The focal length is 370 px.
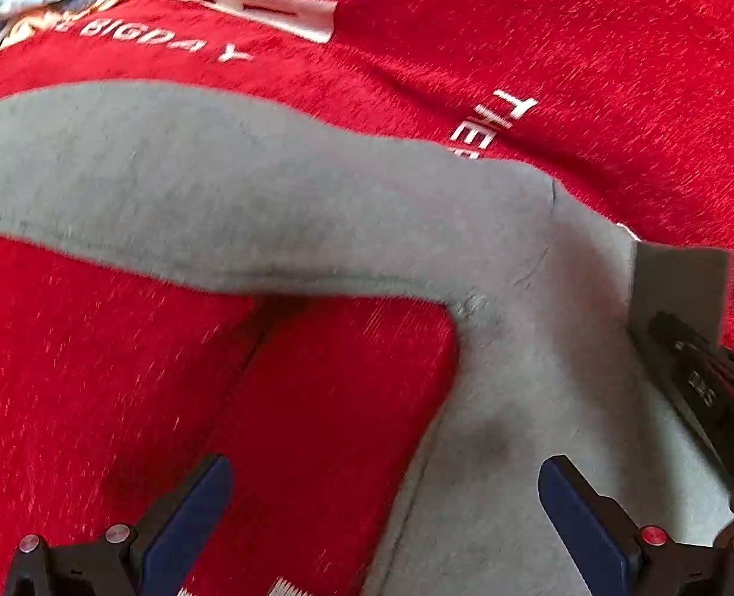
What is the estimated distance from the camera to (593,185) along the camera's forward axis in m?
0.263

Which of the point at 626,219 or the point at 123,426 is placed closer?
the point at 123,426

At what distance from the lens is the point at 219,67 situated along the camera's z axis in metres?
0.197

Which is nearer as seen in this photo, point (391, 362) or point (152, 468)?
point (152, 468)

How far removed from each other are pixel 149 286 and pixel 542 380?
0.522ft

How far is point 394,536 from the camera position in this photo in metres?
0.092

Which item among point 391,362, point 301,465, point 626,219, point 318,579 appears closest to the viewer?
point 318,579

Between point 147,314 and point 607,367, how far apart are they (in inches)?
7.87

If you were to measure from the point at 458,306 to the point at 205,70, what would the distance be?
0.705 ft

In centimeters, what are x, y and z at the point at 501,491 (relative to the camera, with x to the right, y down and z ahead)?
(4.6, 6.5, 10.7)

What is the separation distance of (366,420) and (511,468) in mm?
55

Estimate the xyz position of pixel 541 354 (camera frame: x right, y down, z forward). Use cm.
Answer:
(7.6, 2.3, 14.7)

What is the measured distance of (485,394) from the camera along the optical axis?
0.426ft

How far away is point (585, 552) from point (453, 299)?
11.0cm

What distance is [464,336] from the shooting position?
144 millimetres

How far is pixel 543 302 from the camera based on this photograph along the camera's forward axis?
16.6 centimetres

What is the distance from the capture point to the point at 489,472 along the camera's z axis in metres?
0.110

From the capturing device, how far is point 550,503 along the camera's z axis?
8.8 cm

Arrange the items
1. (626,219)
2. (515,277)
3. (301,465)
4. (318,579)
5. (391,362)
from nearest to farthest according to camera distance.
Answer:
(318,579)
(301,465)
(391,362)
(515,277)
(626,219)

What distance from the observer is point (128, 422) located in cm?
9.3

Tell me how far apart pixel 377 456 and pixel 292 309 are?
2.43 inches

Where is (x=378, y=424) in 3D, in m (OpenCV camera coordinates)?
(0.004, 0.042, 0.116)

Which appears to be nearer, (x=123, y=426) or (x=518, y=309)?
(x=123, y=426)
